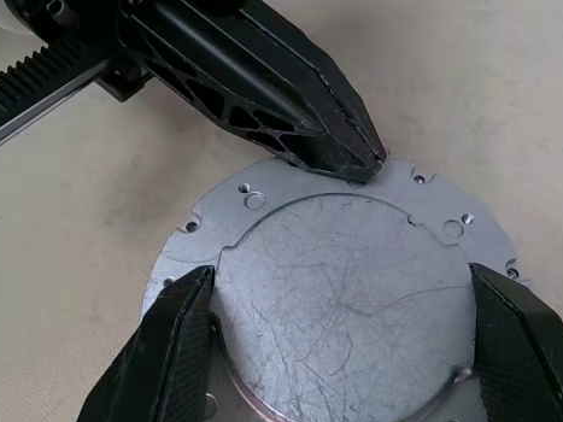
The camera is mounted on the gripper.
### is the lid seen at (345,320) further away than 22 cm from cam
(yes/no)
No

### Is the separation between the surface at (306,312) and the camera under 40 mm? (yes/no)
No

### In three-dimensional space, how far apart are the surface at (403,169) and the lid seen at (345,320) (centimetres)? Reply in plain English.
The distance from the surface at (403,169) to the lid seen at (345,320) is 4.3 cm.

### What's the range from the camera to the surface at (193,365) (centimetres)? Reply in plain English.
The z-distance from the camera to the surface at (193,365) is 8.7 cm.

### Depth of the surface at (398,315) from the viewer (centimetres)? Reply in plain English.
The distance between the lens and the surface at (398,315) is 9.8 cm.

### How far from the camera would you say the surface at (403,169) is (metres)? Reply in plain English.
From where the picture was taken, the surface at (403,169) is about 0.119 m away.

